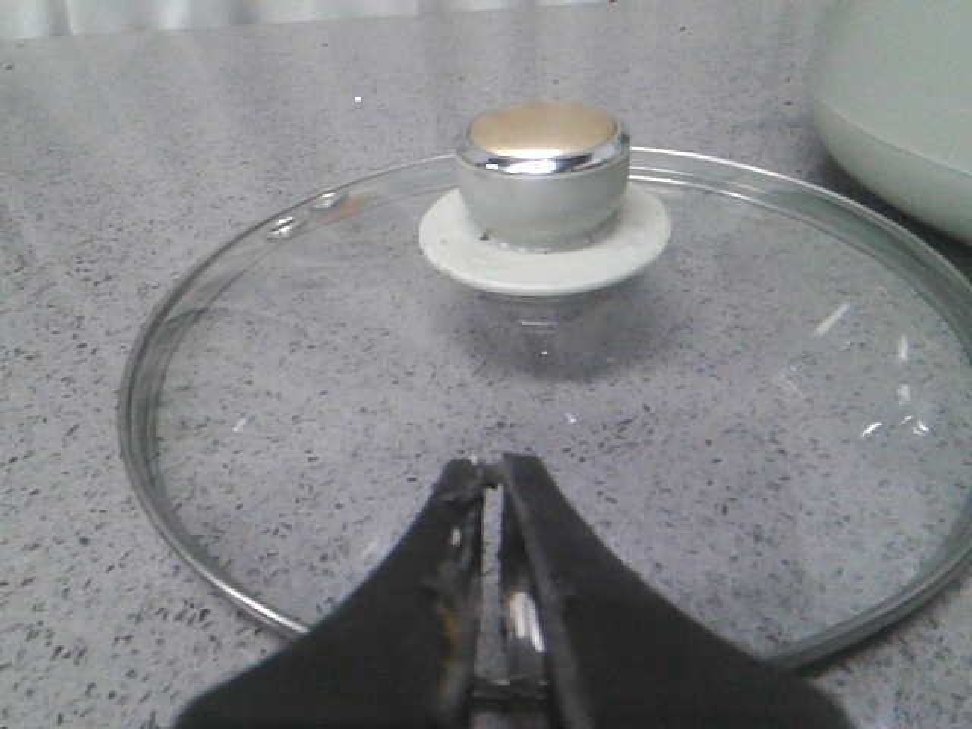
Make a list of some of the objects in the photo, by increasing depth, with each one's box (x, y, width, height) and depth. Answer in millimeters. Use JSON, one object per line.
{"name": "glass pot lid", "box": [120, 149, 852, 518], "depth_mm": 191}
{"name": "white bowl", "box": [811, 0, 161, 245], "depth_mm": 231}

